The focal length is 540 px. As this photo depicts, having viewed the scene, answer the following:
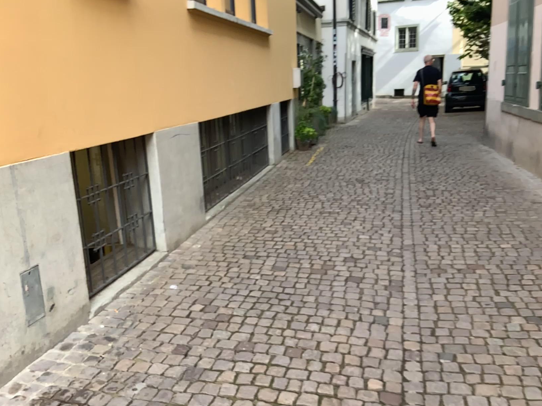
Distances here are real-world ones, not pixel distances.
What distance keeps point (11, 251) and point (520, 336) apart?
273 cm

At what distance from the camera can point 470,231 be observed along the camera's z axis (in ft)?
16.0

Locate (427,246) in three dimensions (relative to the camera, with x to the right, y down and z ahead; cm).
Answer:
(134, 37, 455)

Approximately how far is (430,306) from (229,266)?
1.56 m

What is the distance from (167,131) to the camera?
14.8 ft

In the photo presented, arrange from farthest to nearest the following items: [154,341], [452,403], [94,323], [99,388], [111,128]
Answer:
[111,128], [94,323], [154,341], [99,388], [452,403]

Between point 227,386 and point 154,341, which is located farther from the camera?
point 154,341

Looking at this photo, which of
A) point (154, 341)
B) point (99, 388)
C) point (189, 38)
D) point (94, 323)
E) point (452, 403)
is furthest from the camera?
point (189, 38)

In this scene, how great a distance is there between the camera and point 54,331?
9.83ft

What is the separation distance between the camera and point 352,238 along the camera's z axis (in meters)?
4.85

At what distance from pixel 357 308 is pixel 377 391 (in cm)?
91

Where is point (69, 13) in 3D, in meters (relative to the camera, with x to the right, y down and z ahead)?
(-1.16, -1.09, 3.12)

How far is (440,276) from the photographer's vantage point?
3.89m

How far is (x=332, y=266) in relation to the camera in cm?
417

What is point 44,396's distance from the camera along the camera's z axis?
99.8 inches

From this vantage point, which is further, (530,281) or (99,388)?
(530,281)

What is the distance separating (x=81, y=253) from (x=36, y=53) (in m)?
1.18

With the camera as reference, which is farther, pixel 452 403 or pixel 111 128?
pixel 111 128

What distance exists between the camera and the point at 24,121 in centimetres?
274

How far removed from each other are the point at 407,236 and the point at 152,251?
7.41 ft

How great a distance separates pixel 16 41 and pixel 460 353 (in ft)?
9.12

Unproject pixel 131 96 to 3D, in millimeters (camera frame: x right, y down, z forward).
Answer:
(-999, -769, 3895)

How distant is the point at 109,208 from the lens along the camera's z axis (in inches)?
149
